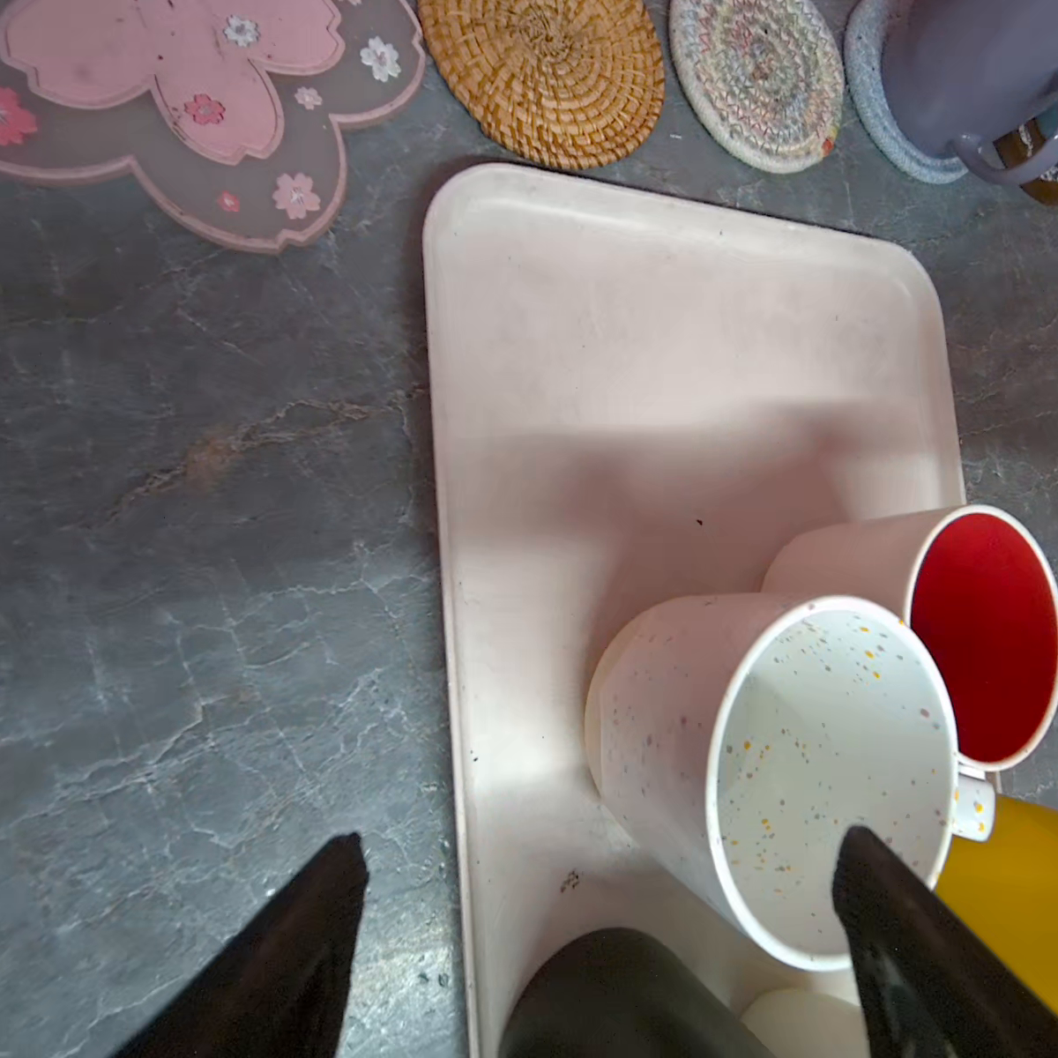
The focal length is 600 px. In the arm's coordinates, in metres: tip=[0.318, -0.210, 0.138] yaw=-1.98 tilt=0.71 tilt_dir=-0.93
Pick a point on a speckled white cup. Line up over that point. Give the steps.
Speckled white cup: at (792, 751)
Spot straight below the gripper: (455, 734)
Gap right in the image ~ 0.120 m
Gap up in the image ~ -0.011 m
Image right, in the arm's axes = (cos(yaw), sin(yaw)) = (cos(-1.98), sin(-1.98)) = (-0.398, -0.917)
Image up, in the arm's axes = (-sin(yaw), cos(yaw)) = (0.917, -0.398)
Move = gap right * image right + gap up * image up = 0.120 * (-0.398, -0.917) + (-0.011) * (0.917, -0.398) = (-0.058, -0.106) m
Target = tip + move = (0.318, -0.210) + (-0.058, -0.106) = (0.260, -0.316) m
Length of the move = sqrt((-0.058)**2 + (-0.106)**2) = 0.121 m
Lined up before moving (within 0.02 m)? 0.121 >= 0.02, so no
